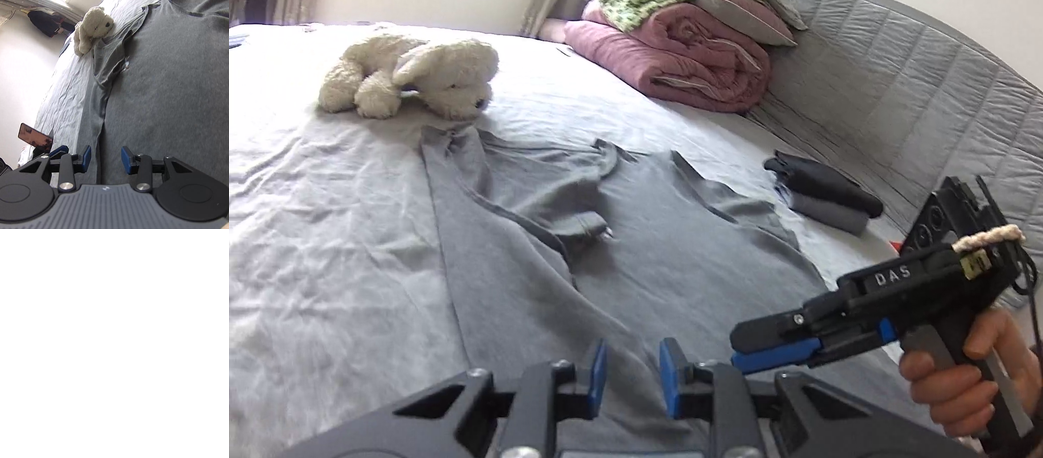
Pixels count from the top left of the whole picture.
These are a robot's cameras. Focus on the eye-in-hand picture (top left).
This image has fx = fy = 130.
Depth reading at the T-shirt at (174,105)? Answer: 5.9 inches from the camera.
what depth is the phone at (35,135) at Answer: That's 18.2 inches.
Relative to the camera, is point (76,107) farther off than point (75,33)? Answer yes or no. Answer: no
